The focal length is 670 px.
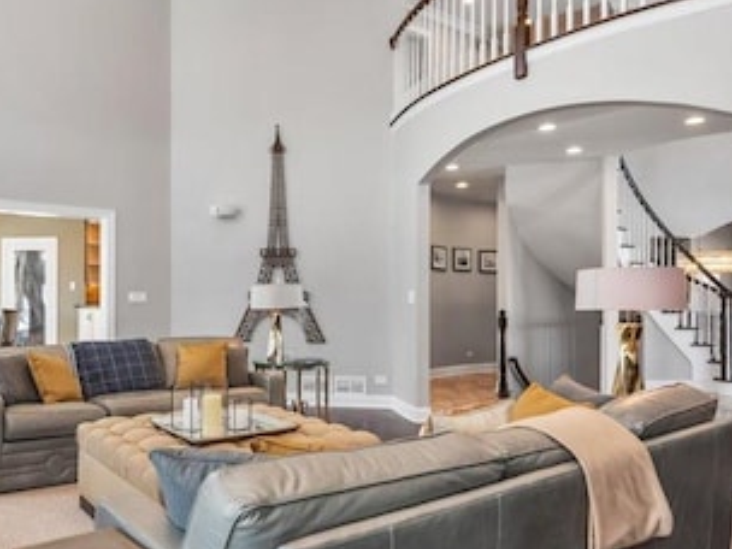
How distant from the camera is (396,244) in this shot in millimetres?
6963

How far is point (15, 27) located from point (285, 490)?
6377 mm

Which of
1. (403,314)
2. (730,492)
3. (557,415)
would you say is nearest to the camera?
(557,415)

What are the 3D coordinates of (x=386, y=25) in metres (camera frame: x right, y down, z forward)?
(0.15, -2.58, 7.18)

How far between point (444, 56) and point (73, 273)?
5406mm

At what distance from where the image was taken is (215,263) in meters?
7.10

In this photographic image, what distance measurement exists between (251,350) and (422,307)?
1.87 meters

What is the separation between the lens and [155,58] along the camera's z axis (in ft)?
23.3

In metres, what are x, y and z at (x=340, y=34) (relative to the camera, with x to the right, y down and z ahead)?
(-0.32, -2.52, 7.21)

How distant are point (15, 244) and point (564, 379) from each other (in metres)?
7.88

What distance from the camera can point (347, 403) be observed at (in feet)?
22.7

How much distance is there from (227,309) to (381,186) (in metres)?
2.08

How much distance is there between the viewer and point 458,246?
36.4 ft

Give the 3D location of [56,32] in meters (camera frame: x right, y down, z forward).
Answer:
(-3.10, -2.41, 6.36)

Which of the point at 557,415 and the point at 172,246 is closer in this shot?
the point at 557,415

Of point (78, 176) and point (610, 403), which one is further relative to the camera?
point (78, 176)

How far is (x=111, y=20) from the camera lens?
6.78m

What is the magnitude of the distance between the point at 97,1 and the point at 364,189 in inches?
133

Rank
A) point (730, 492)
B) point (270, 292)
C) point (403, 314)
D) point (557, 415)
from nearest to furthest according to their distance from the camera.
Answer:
point (557, 415) < point (730, 492) < point (270, 292) < point (403, 314)

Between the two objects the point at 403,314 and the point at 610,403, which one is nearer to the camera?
the point at 610,403

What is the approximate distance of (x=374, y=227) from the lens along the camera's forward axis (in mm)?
7054

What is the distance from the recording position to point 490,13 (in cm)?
627

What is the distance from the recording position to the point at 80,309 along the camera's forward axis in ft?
27.4
